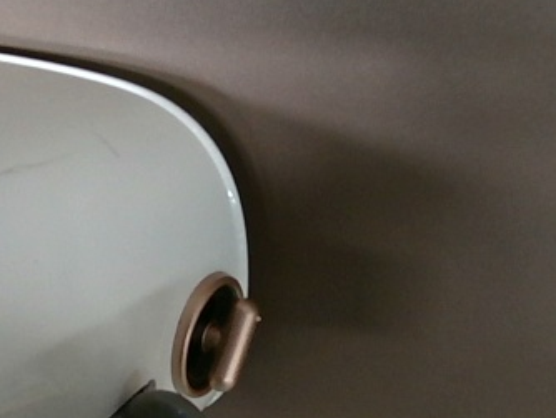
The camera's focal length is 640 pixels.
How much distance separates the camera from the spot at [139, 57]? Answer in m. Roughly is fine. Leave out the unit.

0.22

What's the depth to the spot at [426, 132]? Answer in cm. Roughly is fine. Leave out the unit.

19

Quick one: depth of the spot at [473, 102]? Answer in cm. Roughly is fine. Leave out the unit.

18

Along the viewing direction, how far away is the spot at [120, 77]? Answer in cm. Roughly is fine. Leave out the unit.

23

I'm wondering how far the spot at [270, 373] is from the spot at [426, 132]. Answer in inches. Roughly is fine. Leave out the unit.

5

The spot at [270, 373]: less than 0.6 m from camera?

Yes.

